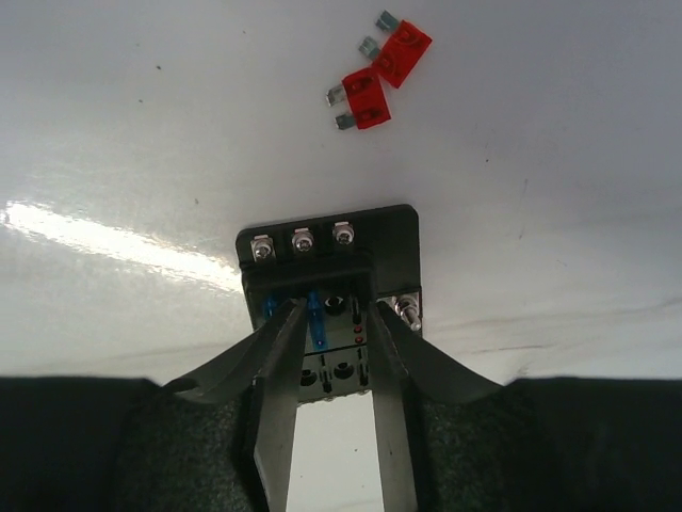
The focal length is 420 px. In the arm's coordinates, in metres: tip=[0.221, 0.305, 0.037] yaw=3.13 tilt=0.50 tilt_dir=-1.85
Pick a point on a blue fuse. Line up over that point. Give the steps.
Blue fuse: pixel (315, 312)
Going straight down, the gripper lands at: (325, 297)
Gap right in the image ≈ -0.004 m
Gap up in the image ≈ -0.005 m
Image right, in the arm's axes = (cos(yaw), sin(yaw)) = (cos(3.13), sin(3.13)) = (-1.000, 0.012)
Image up, in the arm's axes = (-sin(yaw), cos(yaw)) = (-0.012, -1.000)
Move = gap right · image right + gap up · image up = -0.004 · (-1.000, 0.012) + (-0.005) · (-0.012, -1.000) = (0.004, 0.005) m
Goal = tip + move = (0.221, 0.305) + (0.004, 0.005) = (0.225, 0.310) m
Length of the move = √(0.004² + 0.005²) = 0.006 m
Lined up already (within 0.02 m)? 0.006 < 0.02, so yes
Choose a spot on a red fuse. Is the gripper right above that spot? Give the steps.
Red fuse: pixel (360, 90)
Going straight down, the gripper lands at: (325, 297)
Gap right in the image ≈ 0.015 m
Gap up in the image ≈ 0.072 m
Image right, in the arm's axes = (cos(yaw), sin(yaw)) = (cos(3.13), sin(3.13)) = (-1.000, 0.012)
Image up, in the arm's axes = (-sin(yaw), cos(yaw)) = (-0.012, -1.000)
Move = gap right · image right + gap up · image up = 0.015 · (-1.000, 0.012) + 0.072 · (-0.012, -1.000) = (-0.016, -0.072) m
Goal = tip + move = (0.221, 0.305) + (-0.016, -0.072) = (0.205, 0.233) m
Length of the move = √((-0.016)² + (-0.072)²) = 0.074 m
Lined up (within 0.02 m)? 0.074 ≥ 0.02, so no
